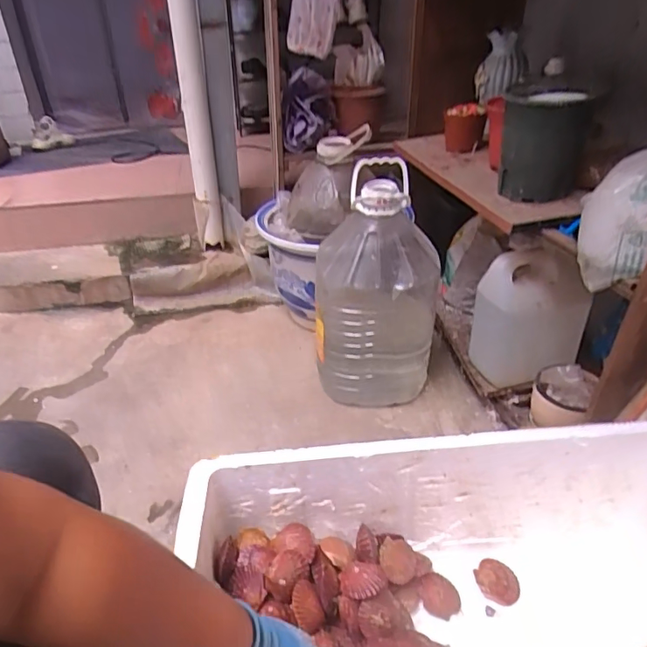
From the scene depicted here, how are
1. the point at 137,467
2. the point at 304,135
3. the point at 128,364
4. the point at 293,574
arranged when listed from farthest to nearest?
the point at 304,135, the point at 128,364, the point at 137,467, the point at 293,574

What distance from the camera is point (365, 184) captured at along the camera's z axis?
1.06 metres

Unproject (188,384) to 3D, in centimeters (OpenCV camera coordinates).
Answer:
(-36.4, 16.6, 132.6)

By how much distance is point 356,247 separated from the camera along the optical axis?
108.3 centimetres

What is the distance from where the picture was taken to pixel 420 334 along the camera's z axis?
3.708ft

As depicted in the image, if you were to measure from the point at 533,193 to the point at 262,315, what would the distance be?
2.732 feet

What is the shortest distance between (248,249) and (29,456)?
134.3cm

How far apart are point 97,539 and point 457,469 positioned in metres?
0.54

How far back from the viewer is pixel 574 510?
2.594 feet

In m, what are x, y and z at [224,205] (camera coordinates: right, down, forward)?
(-0.316, -0.357, 1.628)

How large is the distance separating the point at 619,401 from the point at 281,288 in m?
0.89

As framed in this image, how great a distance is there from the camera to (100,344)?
1483 mm

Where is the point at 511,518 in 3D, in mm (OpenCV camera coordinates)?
(290, 307, 797)

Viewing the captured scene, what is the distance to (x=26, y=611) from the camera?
0.27 metres

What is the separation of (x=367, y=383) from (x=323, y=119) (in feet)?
2.79

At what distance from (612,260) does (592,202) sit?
10.4cm

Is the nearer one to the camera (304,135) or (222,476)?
(222,476)

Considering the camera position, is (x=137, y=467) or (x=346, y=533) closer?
(x=346, y=533)

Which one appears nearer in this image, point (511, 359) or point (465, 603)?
point (465, 603)

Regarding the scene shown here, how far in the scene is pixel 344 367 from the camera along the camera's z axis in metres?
1.18

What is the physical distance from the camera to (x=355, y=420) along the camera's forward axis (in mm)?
1216

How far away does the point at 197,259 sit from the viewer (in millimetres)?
1720

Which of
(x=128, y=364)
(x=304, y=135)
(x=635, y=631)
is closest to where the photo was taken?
(x=635, y=631)
